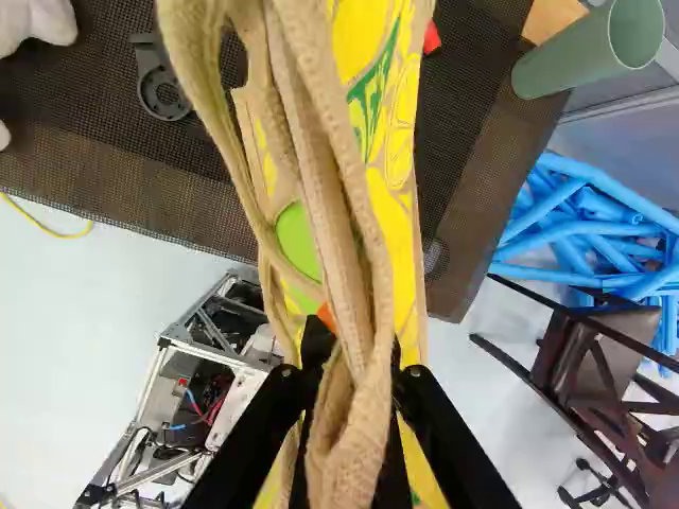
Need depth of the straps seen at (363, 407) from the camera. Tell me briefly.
Roughly 102 mm.

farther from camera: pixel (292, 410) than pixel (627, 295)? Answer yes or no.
no

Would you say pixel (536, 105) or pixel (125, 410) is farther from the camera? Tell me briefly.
pixel (125, 410)

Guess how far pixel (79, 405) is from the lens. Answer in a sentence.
The depth is 1134 mm.

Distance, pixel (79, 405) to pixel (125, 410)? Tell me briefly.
Looks like 205 mm.

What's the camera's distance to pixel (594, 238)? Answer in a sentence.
I'd estimate 1104 mm.

